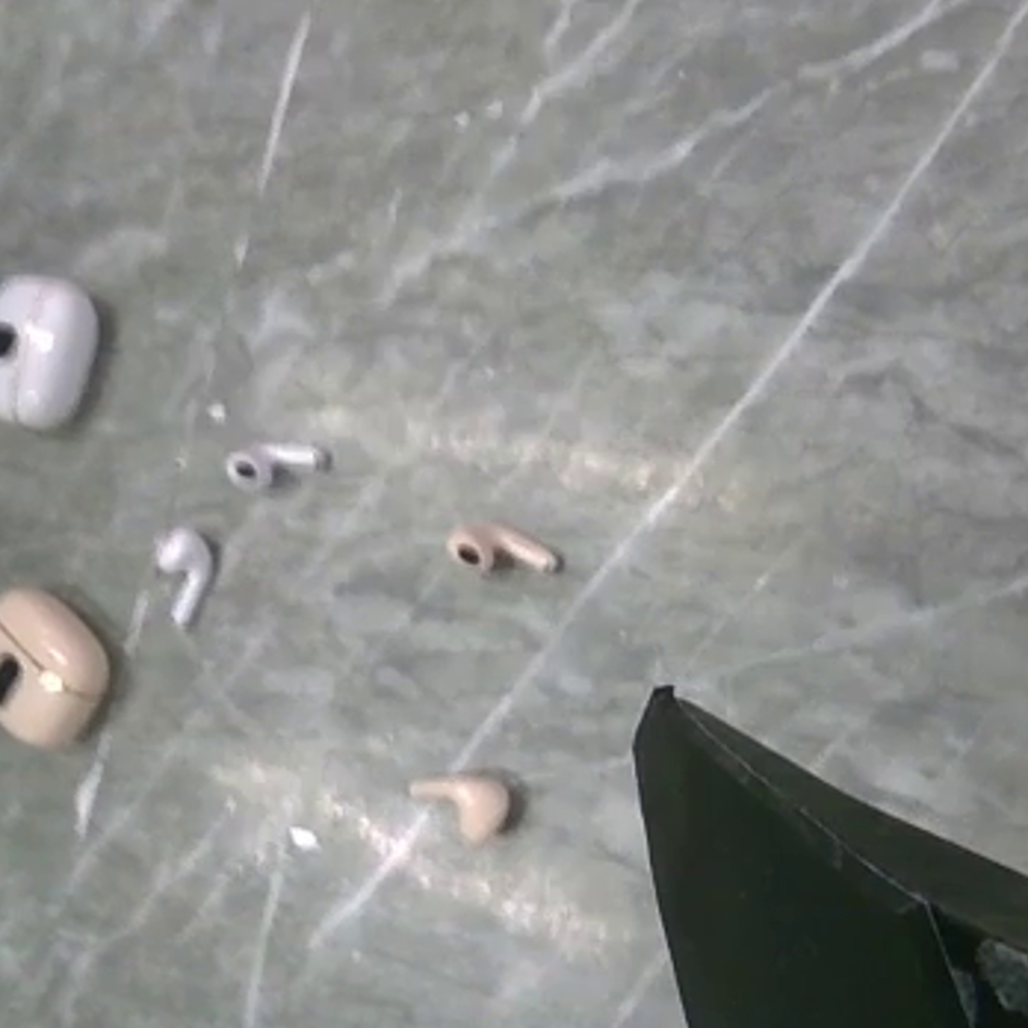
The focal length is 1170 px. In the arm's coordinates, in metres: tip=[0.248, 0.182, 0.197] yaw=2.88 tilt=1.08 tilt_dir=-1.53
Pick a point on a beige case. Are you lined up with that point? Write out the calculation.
Beige case: pixel (36, 666)
Going straight down, the gripper lands at: (673, 724)
Offset right in the image ~ -0.203 m
Offset up in the image ~ 0.019 m
Image right, in the arm's axes = (cos(yaw), sin(yaw)) = (cos(2.88), sin(2.88)) = (-0.966, 0.259)
Image up, in the arm's axes = (-sin(yaw), cos(yaw)) = (-0.259, -0.966)
Move = offset right * image right + offset up * image up = -0.203 * (-0.966, 0.259) + 0.019 * (-0.259, -0.966) = (0.191, -0.071) m
Goal = tip + move = (0.248, 0.182) + (0.191, -0.071) = (0.439, 0.111) m
Length of the move = sqrt(0.191**2 + (-0.071)**2) = 0.204 m
Lined up (within 0.02 m)? 0.204 >= 0.02, so no
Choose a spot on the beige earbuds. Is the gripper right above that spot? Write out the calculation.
Beige earbuds: pixel (500, 553)
Going straight down, the gripper lands at: (673, 724)
Offset right in the image ~ -0.048 m
Offset up in the image ~ 0.049 m
Image right, in the arm's axes = (cos(yaw), sin(yaw)) = (cos(2.88), sin(2.88)) = (-0.966, 0.259)
Image up, in the arm's axes = (-sin(yaw), cos(yaw)) = (-0.259, -0.966)
Move = offset right * image right + offset up * image up = -0.048 * (-0.966, 0.259) + 0.049 * (-0.259, -0.966) = (0.034, -0.060) m
Goal = tip + move = (0.248, 0.182) + (0.034, -0.060) = (0.282, 0.122) m
Length of the move = sqrt(0.034**2 + (-0.060)**2) = 0.069 m
Lined up (within 0.02 m)? 0.069 >= 0.02, so no
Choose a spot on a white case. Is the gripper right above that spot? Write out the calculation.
White case: pixel (33, 353)
Going straight down, the gripper lands at: (673, 724)
Offset right in the image ~ -0.209 m
Offset up in the image ~ 0.126 m
Image right, in the arm's axes = (cos(yaw), sin(yaw)) = (cos(2.88), sin(2.88)) = (-0.966, 0.259)
Image up, in the arm's axes = (-sin(yaw), cos(yaw)) = (-0.259, -0.966)
Move = offset right * image right + offset up * image up = -0.209 * (-0.966, 0.259) + 0.126 * (-0.259, -0.966) = (0.169, -0.176) m
Goal = tip + move = (0.248, 0.182) + (0.169, -0.176) = (0.417, 0.006) m
Length of the move = sqrt(0.169**2 + (-0.176)**2) = 0.244 m
Lined up (within 0.02 m)? 0.244 >= 0.02, so no
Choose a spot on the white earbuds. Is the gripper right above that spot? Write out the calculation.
White earbuds: pixel (184, 568)
Going straight down, the gripper lands at: (673, 724)
Offset right in the image ~ -0.154 m
Offset up in the image ~ 0.050 m
Image right, in the arm's axes = (cos(yaw), sin(yaw)) = (cos(2.88), sin(2.88)) = (-0.966, 0.259)
Image up, in the arm's axes = (-sin(yaw), cos(yaw)) = (-0.259, -0.966)
Move = offset right * image right + offset up * image up = -0.154 * (-0.966, 0.259) + 0.050 * (-0.259, -0.966) = (0.136, -0.088) m
Goal = tip + move = (0.248, 0.182) + (0.136, -0.088) = (0.384, 0.094) m
Length of the move = sqrt(0.136**2 + (-0.088)**2) = 0.162 m
Lined up (within 0.02 m)? 0.162 >= 0.02, so no
